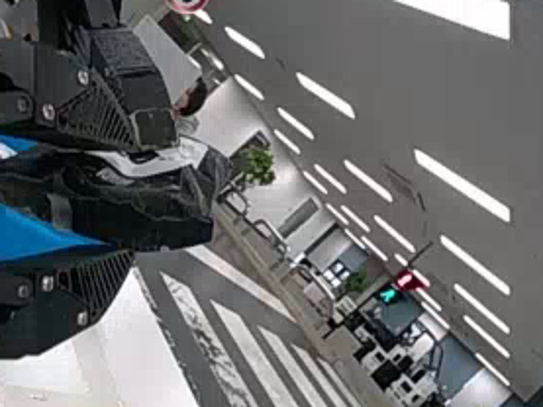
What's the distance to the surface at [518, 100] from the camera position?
112.9 inches
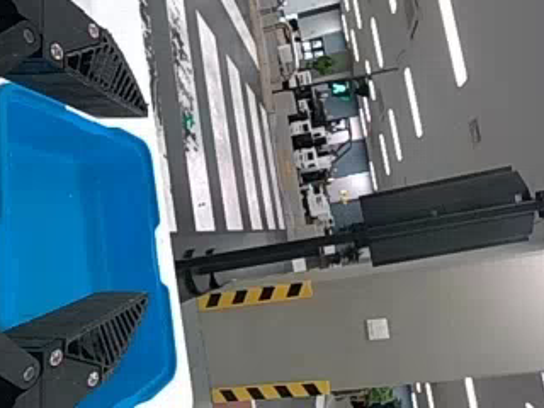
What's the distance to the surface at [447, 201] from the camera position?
65.0 inches
